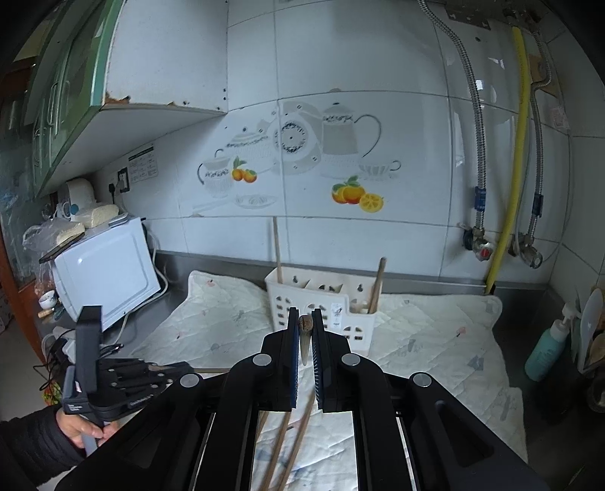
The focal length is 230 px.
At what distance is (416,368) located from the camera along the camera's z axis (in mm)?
349

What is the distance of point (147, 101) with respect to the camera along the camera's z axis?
0.239 m

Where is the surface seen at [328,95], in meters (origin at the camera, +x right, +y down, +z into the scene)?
(0.049, -0.301, 0.358)

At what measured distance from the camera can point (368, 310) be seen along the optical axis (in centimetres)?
37.8

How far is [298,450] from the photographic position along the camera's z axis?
235 mm

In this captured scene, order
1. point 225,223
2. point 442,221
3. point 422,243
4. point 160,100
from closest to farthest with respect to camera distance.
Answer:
point 160,100 → point 442,221 → point 422,243 → point 225,223

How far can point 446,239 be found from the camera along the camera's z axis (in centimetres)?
39.1

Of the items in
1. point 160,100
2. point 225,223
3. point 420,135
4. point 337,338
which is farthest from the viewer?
point 225,223

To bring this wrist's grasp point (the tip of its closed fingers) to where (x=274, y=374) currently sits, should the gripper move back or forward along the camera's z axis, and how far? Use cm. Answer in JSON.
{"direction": "back", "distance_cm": 5.4}

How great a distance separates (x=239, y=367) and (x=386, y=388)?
5.0cm

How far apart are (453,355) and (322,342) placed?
418 millimetres

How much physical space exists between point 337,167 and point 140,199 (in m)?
0.656

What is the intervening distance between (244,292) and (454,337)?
499 millimetres

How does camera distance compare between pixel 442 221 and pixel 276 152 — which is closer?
pixel 442 221

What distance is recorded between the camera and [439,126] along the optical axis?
0.314 m

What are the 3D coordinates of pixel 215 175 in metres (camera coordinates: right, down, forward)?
(-0.206, -0.195, 0.504)

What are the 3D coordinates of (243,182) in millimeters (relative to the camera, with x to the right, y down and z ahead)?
(-130, -166, 488)

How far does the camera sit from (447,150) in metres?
0.327

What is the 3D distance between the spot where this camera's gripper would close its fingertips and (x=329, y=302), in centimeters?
23.7

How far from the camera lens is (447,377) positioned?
1.018 ft

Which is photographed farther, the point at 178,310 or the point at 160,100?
the point at 178,310

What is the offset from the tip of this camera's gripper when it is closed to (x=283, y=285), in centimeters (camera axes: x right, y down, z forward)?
(-3.2, 1.1, 25.4)

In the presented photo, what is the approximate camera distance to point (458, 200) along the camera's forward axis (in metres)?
0.354

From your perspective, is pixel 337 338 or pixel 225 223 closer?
pixel 337 338

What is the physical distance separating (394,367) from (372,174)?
1.159 ft

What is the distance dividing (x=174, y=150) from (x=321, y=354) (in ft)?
2.110

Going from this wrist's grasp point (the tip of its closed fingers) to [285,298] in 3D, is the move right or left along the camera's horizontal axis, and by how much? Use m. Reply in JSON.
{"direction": "left", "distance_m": 0.029}
